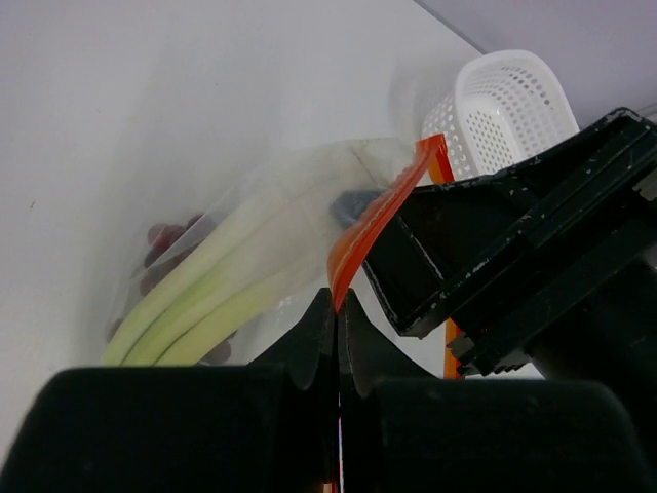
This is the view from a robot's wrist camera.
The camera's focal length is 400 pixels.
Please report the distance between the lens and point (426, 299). 5.7 inches
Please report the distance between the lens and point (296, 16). 17.2 inches
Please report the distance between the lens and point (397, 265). 6.3 inches
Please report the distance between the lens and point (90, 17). 12.8 inches
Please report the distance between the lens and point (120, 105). 12.8 inches
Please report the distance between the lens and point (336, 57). 17.9 inches
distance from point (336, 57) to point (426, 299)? 15.4 inches
